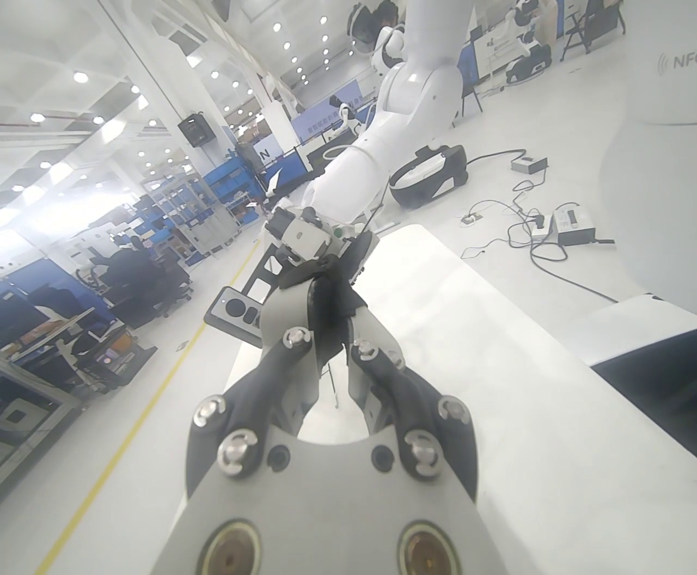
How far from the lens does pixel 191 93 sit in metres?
4.632

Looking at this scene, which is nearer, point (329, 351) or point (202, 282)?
point (329, 351)

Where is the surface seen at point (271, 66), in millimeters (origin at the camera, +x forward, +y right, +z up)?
(5477, -1437, 4941)

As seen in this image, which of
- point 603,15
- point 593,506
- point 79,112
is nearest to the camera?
point 593,506

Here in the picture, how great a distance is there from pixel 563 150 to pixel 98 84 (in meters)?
7.122

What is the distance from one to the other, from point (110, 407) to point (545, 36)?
294.48 inches

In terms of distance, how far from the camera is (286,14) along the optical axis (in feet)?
16.490

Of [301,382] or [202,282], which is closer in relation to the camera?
[301,382]

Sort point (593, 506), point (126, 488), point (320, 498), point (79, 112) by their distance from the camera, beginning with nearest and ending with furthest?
point (320, 498)
point (593, 506)
point (126, 488)
point (79, 112)

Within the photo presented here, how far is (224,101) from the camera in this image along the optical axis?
563.2cm

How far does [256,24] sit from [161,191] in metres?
4.083

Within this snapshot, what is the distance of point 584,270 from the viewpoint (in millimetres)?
1119

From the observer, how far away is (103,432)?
1932mm

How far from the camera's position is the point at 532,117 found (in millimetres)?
2773

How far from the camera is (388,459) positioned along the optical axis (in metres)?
0.061

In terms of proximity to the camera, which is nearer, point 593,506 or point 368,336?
point 368,336

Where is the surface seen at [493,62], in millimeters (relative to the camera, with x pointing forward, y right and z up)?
(4249, 2759, 3891)

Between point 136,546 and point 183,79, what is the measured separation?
20.926 ft

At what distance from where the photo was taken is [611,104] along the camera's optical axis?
2.137 meters

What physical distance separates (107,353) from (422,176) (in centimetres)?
342.5

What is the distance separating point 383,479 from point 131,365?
3234 mm

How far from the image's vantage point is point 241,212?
18.361ft

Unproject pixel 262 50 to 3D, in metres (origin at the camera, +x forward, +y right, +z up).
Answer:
(5.324, -1.600, 5.149)
